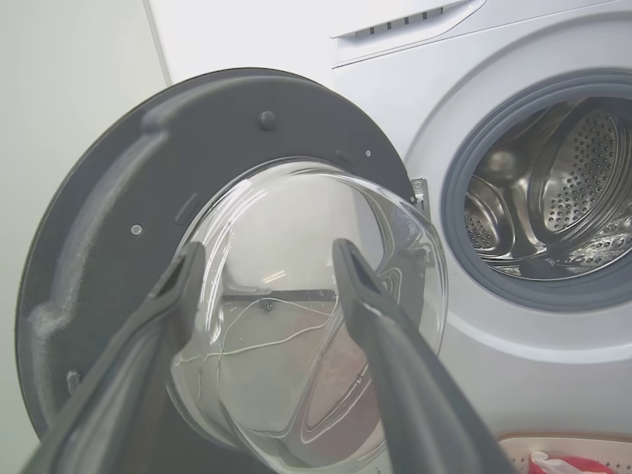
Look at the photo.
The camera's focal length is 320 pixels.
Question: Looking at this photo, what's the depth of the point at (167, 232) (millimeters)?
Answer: ~236 mm

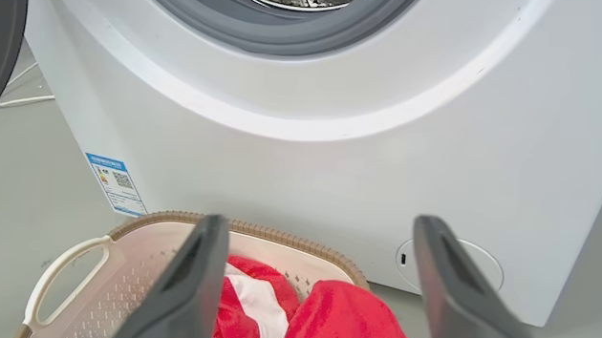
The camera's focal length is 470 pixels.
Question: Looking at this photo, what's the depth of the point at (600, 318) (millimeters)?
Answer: ~541 mm

